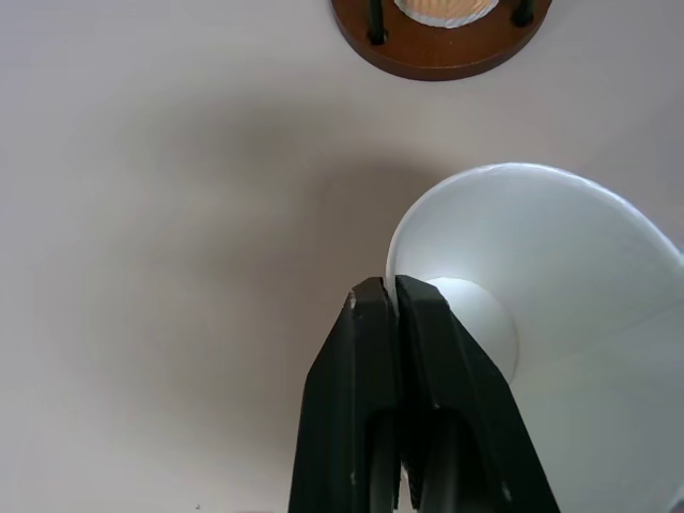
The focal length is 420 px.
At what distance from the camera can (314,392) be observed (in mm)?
64

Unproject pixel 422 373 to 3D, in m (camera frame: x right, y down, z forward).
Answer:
(0.012, 0.017, 0.063)

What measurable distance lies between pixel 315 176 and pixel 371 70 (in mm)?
59

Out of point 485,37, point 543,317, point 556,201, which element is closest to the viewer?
point 556,201

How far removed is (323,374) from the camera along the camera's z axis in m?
0.066

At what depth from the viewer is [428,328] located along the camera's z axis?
0.070 m

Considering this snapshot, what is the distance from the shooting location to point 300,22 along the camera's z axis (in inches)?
8.08

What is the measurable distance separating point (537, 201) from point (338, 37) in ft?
0.491

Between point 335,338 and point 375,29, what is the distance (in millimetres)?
167

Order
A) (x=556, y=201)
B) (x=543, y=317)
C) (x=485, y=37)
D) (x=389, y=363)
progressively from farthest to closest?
(x=485, y=37) > (x=543, y=317) > (x=556, y=201) > (x=389, y=363)

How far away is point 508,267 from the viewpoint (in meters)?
0.133

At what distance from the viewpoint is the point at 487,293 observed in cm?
14.8

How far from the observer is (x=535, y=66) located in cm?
19.0

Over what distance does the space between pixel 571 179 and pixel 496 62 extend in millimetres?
124

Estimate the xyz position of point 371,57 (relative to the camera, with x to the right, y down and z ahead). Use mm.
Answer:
(14, -93, 195)

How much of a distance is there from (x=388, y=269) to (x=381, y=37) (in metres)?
0.143

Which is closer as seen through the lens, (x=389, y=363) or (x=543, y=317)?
(x=389, y=363)

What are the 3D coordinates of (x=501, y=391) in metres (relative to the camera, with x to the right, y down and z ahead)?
(0.024, 0.020, 0.062)

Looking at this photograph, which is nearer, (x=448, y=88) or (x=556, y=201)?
(x=556, y=201)

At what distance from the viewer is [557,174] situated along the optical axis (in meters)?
0.089

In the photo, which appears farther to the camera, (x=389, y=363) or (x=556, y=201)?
(x=556, y=201)

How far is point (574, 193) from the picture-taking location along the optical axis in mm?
91

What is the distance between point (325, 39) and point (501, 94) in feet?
0.287
